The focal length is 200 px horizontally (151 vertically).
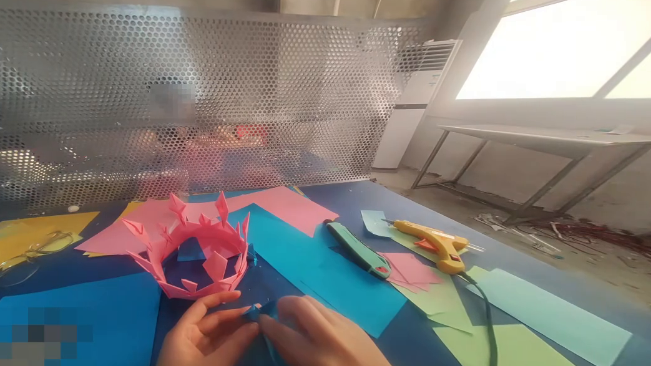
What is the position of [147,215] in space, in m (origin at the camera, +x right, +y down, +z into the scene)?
(-0.408, 0.104, 0.356)

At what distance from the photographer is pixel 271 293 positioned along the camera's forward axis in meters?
0.258

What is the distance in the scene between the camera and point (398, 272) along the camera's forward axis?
35.2 cm

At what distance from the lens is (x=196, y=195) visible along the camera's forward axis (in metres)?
0.456

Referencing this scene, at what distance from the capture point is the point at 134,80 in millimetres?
1140

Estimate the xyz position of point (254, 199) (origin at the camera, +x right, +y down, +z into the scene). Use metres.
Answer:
(-0.170, 0.056, 0.463)

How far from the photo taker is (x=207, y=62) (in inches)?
44.21

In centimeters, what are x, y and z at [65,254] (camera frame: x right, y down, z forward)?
(-44.6, 17.3, 21.1)

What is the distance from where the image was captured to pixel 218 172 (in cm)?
54.8

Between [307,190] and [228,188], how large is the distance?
0.760 feet

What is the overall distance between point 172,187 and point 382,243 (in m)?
0.529

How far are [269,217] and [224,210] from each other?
166mm

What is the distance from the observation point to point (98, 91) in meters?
1.140

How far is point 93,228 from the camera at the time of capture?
0.274m

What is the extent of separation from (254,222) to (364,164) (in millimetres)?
437

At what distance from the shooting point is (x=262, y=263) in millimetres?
305
